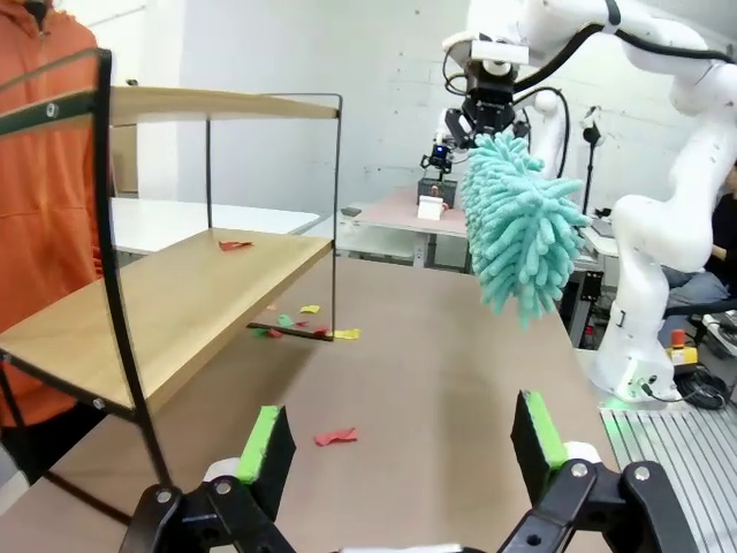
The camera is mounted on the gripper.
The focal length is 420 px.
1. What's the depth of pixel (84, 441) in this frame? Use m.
0.367 metres
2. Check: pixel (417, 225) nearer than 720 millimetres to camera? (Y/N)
N
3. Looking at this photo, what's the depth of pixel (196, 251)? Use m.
0.494 metres
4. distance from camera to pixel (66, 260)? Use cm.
54.9 centimetres
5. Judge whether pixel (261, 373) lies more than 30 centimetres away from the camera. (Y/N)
Y
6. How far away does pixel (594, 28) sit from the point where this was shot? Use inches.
18.6 inches
